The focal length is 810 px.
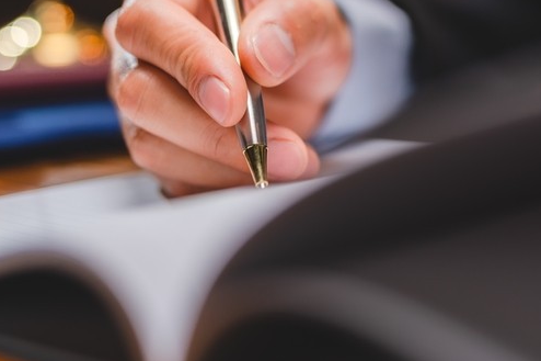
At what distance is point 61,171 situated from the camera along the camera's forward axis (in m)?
0.44

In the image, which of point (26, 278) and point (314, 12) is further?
point (314, 12)

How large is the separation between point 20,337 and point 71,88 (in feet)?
1.11

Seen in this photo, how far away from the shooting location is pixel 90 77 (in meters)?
0.55

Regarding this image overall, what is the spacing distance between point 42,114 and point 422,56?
0.75 ft

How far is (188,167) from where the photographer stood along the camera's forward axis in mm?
286

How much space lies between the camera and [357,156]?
0.23 metres

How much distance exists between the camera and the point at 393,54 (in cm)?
41

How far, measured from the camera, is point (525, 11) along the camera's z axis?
2.10 ft

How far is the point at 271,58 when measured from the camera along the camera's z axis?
249 mm

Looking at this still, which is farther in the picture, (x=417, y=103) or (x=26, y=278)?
(x=417, y=103)

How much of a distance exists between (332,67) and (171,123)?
0.09 m

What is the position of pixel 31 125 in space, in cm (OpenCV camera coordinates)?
(-13, -3, 48)

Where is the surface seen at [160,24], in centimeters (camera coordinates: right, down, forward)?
(-4, -5, 26)

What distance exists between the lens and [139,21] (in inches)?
10.8

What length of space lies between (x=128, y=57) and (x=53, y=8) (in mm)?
1301

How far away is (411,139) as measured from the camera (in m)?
0.20

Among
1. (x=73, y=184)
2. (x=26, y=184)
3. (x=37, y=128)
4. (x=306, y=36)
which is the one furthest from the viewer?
(x=37, y=128)

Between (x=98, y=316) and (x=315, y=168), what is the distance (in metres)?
0.08

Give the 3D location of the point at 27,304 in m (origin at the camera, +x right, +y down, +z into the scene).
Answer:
(-0.06, 0.03, 0.23)

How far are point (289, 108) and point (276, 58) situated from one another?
0.07 metres

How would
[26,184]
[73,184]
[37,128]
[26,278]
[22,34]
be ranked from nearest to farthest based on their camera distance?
1. [26,278]
2. [73,184]
3. [26,184]
4. [37,128]
5. [22,34]
